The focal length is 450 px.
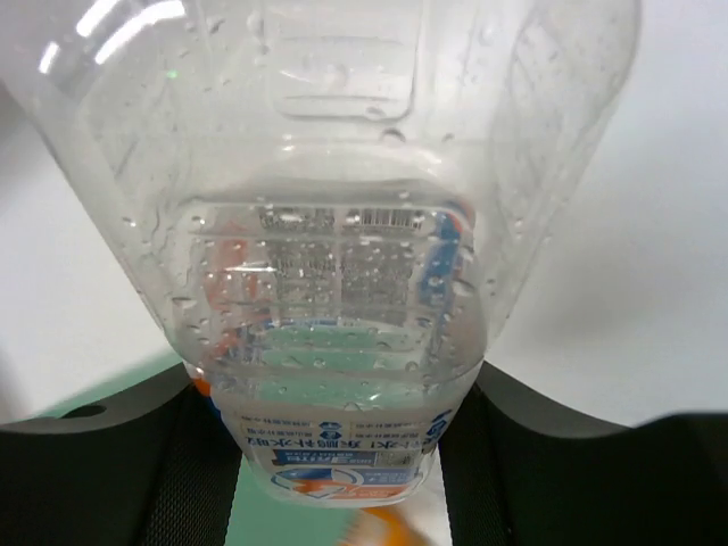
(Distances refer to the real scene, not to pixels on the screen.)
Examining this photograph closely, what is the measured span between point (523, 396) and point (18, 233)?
28.87 inches

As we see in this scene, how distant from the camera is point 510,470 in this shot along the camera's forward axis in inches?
2.49

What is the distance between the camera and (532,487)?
0.056 m

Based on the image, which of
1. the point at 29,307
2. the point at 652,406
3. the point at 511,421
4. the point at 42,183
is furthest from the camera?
the point at 29,307

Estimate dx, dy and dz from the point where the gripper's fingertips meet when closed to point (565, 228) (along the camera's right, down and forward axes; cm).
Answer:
(17.4, -6.0, 22.0)

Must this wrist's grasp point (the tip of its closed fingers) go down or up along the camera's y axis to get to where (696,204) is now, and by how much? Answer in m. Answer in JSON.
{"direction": "up", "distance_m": 0.074}

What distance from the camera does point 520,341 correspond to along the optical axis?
410 millimetres

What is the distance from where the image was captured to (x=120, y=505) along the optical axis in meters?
0.065

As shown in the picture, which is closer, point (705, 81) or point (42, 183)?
point (705, 81)

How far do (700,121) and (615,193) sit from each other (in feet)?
0.234

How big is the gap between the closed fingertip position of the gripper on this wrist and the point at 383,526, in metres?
0.419

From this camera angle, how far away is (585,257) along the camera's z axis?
1.216ft

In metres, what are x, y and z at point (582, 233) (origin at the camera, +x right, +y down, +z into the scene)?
(0.181, -0.038, 0.366)

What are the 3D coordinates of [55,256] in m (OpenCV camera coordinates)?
(-0.418, -0.032, 0.595)

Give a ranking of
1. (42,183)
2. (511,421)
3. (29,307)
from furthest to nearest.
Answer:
(29,307) > (42,183) > (511,421)

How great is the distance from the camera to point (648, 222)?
0.347m

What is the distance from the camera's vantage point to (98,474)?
0.059m

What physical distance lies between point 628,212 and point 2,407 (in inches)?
37.63

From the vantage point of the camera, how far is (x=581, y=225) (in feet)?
1.197

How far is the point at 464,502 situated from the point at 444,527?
18.61 inches

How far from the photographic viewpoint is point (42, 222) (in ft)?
1.921

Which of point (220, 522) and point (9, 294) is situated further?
point (9, 294)

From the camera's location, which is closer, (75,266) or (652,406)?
(652,406)

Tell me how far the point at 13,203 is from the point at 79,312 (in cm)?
16.9

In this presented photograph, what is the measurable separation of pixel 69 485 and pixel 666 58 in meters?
0.408

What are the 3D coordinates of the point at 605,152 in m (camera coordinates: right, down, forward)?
(0.188, -0.099, 0.345)

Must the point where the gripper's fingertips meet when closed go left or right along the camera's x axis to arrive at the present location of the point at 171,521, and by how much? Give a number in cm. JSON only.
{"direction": "left", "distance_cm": 2.9}
